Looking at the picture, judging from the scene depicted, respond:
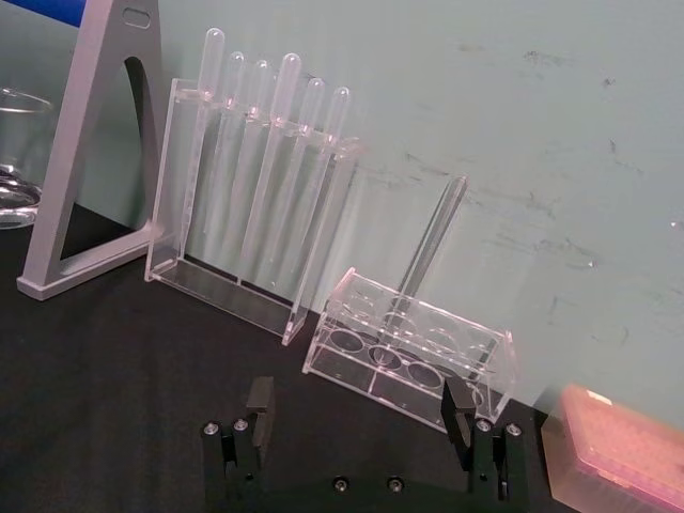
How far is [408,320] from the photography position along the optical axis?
1.337 feet

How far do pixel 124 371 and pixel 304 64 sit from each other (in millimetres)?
289

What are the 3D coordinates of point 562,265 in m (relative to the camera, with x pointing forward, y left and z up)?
(0.357, -0.191, -0.007)

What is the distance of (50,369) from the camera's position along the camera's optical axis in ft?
0.915

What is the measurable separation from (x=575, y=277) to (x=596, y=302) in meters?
0.029

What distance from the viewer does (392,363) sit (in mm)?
388

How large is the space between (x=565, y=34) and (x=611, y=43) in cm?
3.2

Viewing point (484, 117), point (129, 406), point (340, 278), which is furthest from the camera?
point (340, 278)

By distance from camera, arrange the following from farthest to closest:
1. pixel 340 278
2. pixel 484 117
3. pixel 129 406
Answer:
pixel 340 278 > pixel 484 117 > pixel 129 406

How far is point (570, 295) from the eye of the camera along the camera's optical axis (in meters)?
0.363

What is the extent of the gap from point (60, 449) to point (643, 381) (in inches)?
17.52

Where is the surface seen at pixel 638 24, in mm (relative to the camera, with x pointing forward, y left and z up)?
(291, -209, 163)

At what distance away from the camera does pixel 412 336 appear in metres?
0.410

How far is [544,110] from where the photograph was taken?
12.79 inches

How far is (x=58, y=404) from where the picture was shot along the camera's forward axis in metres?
0.258

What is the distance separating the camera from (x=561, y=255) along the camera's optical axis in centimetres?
35.5

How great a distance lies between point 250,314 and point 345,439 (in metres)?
0.152

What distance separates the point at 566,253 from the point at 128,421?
0.353m

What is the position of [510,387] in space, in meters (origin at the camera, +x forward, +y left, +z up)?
(0.314, -0.128, -0.098)

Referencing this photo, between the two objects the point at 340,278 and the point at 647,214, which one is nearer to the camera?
the point at 647,214

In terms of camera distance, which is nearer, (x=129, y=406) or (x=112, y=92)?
(x=129, y=406)

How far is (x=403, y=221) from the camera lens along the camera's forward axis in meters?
0.388
